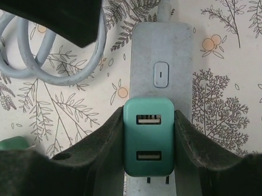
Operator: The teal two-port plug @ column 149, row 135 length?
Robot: 1.6 inches, roughly.
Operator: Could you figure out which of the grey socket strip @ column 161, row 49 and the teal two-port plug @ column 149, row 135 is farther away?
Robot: The grey socket strip is further.
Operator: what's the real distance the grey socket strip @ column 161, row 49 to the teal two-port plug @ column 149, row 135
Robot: It comes to 2.8 inches.
